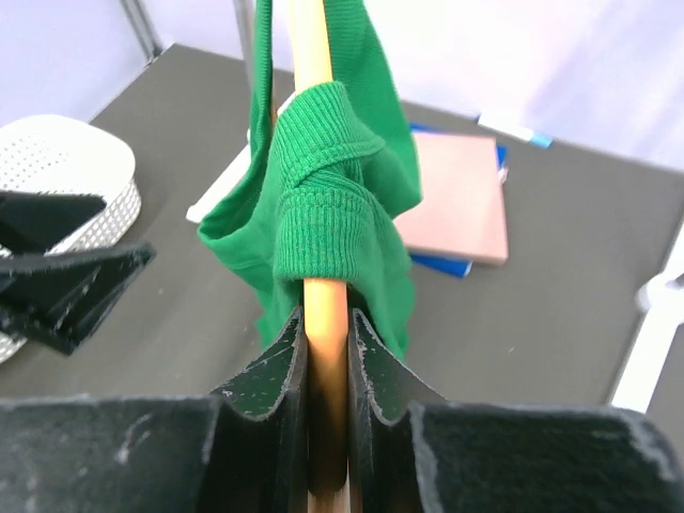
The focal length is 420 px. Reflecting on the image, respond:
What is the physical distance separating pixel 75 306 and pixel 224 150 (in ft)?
1.51

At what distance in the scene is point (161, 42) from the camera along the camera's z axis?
0.85 m

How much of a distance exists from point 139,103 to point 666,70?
2.656 ft

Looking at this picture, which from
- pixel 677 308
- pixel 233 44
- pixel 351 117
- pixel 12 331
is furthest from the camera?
pixel 233 44

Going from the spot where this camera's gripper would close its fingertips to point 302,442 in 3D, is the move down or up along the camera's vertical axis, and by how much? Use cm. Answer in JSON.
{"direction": "down", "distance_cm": 2.1}

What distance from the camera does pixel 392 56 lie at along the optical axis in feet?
2.20

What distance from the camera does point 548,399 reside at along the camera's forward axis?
46.1cm

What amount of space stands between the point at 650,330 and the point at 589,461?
0.56 m

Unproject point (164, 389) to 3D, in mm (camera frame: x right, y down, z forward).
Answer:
(-205, 149, 479)

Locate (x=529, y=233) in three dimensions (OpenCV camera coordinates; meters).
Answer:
(0.259, -0.037, 0.576)

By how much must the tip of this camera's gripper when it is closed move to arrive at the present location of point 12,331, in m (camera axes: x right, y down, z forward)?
(-0.188, 0.022, 0.091)

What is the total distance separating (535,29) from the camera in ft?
1.82

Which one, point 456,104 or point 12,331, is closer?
point 12,331

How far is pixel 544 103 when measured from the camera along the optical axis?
2.064ft

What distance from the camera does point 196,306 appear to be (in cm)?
53.2

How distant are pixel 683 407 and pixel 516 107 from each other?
0.46m

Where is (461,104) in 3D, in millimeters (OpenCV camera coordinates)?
(197, -258, 690)

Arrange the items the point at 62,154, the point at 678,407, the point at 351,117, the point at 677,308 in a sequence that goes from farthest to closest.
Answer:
the point at 62,154 → the point at 677,308 → the point at 678,407 → the point at 351,117

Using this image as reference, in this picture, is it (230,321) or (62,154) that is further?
(62,154)

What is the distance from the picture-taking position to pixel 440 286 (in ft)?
1.76

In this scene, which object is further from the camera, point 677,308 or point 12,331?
point 677,308

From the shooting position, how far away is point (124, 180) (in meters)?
0.54

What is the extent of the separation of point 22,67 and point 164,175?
0.29 m

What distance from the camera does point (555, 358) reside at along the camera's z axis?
0.48 metres

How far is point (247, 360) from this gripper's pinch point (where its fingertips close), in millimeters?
375

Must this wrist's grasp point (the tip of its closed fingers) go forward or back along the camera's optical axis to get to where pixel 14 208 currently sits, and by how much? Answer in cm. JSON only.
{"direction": "forward", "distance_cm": 15.9}
